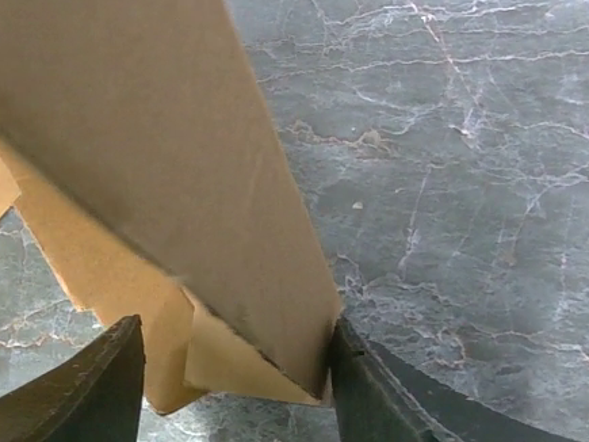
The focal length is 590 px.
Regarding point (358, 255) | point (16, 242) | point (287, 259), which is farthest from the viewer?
point (16, 242)

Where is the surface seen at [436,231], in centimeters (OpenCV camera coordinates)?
(4.0, 0.3, 17.1)

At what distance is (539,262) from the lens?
0.161 m

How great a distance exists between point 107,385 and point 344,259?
0.087 m

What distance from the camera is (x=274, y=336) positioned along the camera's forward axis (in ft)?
0.400

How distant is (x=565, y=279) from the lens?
0.159 meters

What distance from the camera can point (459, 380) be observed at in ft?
0.505

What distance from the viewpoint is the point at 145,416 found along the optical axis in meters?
0.167

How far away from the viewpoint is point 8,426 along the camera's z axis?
0.074 m

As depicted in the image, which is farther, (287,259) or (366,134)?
(366,134)

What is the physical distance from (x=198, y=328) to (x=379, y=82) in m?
0.097

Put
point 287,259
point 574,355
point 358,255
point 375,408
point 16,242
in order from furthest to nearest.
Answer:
point 16,242 → point 358,255 → point 574,355 → point 287,259 → point 375,408

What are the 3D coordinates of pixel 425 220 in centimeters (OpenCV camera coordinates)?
(3.7, 0.0, 17.3)

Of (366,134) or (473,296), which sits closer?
(473,296)

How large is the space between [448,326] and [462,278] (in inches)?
0.54

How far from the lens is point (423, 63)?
193 millimetres

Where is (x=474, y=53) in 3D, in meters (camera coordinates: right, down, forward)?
(0.055, -0.051, 0.191)

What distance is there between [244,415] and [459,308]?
0.217 feet

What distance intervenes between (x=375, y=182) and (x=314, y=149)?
23 millimetres

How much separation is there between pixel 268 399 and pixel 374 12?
0.431ft

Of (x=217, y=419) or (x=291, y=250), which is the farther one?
(x=217, y=419)

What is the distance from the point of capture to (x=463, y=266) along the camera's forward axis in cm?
16.5

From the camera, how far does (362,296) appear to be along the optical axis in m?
0.168
